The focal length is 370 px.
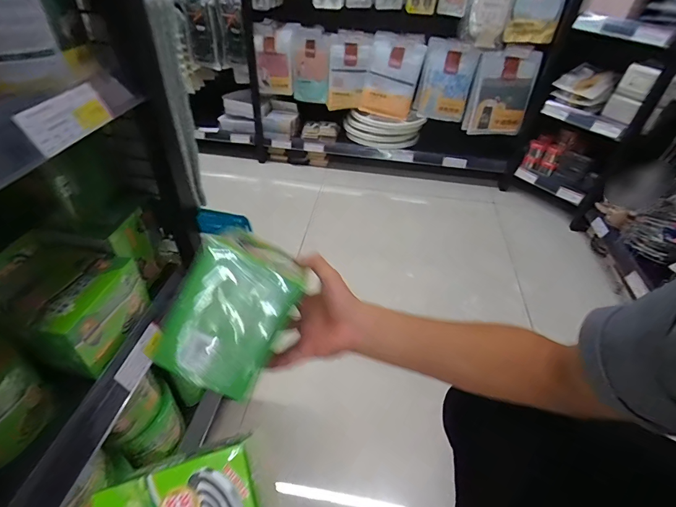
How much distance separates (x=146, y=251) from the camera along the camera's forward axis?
57.4cm

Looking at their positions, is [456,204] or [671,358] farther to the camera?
[456,204]

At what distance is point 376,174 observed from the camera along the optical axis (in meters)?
1.72

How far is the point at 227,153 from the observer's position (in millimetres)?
1759

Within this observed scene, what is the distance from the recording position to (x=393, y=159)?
5.519 ft

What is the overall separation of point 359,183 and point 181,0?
991 millimetres

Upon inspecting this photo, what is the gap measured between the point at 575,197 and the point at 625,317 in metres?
1.36

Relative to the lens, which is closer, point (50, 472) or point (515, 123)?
point (50, 472)

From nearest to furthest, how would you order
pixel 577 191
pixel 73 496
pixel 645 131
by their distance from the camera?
pixel 73 496
pixel 645 131
pixel 577 191

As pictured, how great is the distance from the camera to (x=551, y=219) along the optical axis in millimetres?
1486

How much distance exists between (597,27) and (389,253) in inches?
45.69

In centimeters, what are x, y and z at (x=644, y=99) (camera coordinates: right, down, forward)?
(96.0, -48.2, 114.9)

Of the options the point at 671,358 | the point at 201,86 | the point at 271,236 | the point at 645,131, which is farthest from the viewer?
the point at 271,236

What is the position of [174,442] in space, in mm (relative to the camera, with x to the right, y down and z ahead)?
(-318, 367, 713)

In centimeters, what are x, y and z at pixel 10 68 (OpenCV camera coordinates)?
(-30.1, -17.0, 33.7)

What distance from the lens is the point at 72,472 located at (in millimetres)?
412

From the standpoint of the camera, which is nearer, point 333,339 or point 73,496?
point 333,339

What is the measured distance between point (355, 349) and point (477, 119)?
4.631 feet

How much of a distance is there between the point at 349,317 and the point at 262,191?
1.75 meters

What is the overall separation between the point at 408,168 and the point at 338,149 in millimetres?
336

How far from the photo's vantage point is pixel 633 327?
27.5cm

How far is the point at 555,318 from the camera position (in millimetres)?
1153

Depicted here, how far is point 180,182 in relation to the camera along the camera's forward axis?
1.741ft
